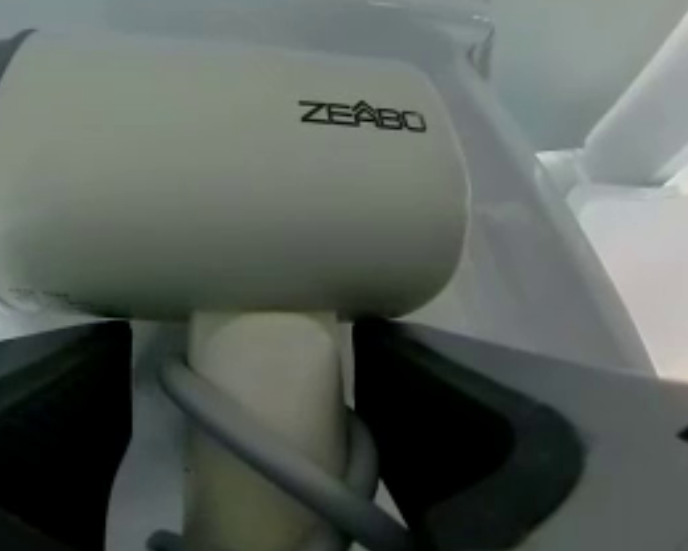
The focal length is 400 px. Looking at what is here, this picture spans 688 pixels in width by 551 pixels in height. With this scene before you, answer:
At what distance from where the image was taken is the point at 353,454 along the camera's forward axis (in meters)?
0.092

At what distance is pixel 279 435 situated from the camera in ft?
0.265

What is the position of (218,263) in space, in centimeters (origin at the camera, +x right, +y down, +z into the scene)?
(-2.2, -0.1, 6.9)

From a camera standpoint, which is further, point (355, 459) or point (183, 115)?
point (355, 459)

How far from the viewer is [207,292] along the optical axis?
73 millimetres

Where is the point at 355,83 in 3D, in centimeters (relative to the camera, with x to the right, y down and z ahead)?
(0.3, -3.6, 7.1)

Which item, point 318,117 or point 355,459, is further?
point 355,459

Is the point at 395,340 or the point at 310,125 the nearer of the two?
the point at 310,125

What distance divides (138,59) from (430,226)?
63 millimetres

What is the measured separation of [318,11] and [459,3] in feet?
0.264

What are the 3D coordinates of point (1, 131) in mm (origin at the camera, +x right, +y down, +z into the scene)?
(-57, -20, 48)

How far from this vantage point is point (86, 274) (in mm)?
63

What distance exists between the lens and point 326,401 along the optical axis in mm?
86

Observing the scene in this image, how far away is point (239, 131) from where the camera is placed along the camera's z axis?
6.1 centimetres

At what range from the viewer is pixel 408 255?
80 mm

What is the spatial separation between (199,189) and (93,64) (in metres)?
0.031

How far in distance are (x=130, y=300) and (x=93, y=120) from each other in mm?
35

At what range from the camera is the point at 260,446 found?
0.078 m

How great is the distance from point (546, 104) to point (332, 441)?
761mm

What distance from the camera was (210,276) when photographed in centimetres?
7.0

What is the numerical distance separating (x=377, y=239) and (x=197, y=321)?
38mm
